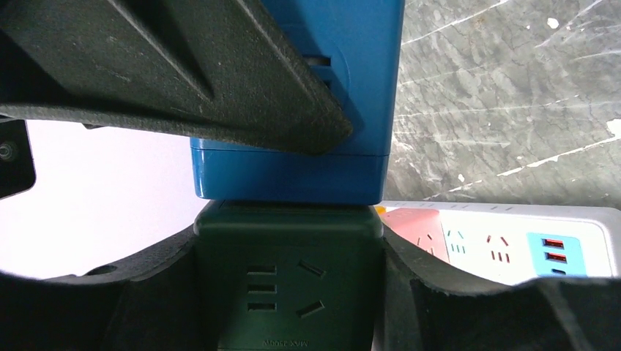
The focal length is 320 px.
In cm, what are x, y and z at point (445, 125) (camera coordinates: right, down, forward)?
(13.2, -5.1, 30.7)

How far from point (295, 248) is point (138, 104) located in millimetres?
57

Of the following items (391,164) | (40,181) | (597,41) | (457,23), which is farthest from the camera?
(40,181)

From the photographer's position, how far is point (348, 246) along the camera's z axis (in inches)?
3.67

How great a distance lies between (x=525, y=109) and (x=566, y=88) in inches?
1.15

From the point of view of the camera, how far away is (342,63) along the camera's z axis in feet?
0.28

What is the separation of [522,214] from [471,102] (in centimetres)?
10.4

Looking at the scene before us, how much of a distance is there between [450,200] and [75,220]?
61.2cm

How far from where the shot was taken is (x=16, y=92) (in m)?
0.07

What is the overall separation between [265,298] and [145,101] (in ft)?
0.21

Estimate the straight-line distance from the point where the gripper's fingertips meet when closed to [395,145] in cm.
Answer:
26.0

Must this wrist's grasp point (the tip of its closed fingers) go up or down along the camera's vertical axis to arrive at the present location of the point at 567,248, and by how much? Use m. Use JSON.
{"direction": "down", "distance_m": 0.030}

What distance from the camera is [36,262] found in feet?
1.72

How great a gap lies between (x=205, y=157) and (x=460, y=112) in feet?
0.86

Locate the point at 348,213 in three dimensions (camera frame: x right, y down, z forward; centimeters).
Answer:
(1.2, 1.1, 9.7)

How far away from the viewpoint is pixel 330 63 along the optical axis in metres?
0.09

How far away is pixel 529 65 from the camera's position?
0.745 ft

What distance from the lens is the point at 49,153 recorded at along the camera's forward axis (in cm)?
57.0

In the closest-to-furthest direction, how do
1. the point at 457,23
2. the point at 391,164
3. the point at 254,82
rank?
the point at 254,82
the point at 457,23
the point at 391,164

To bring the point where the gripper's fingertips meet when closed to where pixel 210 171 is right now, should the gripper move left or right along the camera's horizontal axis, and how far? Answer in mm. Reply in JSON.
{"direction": "left", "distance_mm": 24}

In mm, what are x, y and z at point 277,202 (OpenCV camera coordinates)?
(-10, 8, 101)

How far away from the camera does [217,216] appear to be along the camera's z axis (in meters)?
0.09

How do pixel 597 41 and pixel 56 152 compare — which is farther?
pixel 56 152

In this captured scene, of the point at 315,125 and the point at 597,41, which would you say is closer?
the point at 315,125

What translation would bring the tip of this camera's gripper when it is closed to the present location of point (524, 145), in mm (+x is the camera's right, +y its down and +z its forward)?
(174, -42, 95)

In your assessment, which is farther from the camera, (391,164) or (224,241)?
(391,164)

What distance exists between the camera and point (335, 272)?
0.312ft
